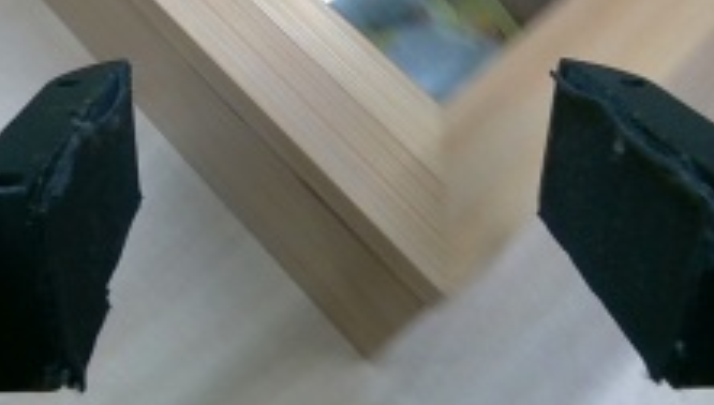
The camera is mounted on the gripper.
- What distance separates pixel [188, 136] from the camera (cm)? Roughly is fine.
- around 18 cm
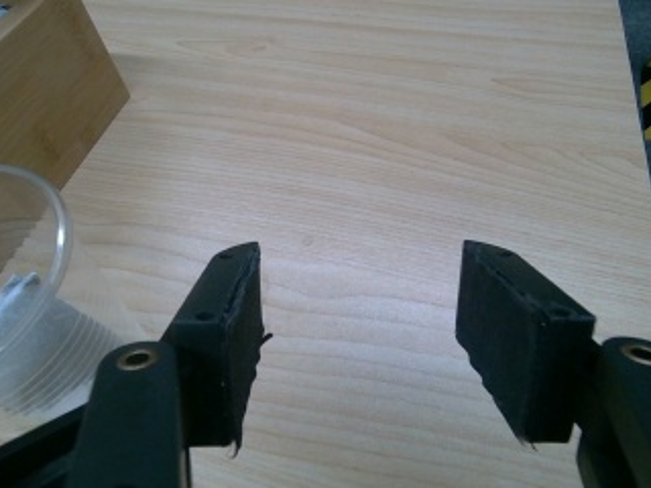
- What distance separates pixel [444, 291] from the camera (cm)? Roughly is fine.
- around 20 cm
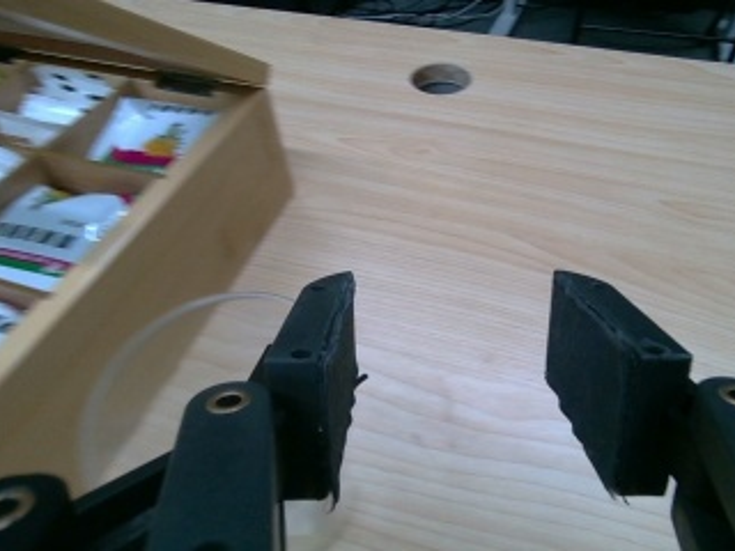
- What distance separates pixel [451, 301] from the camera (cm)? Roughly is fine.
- around 26 cm
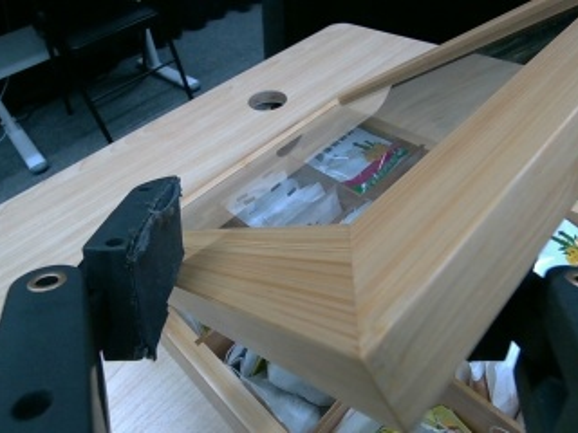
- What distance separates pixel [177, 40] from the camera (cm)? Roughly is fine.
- around 236 cm
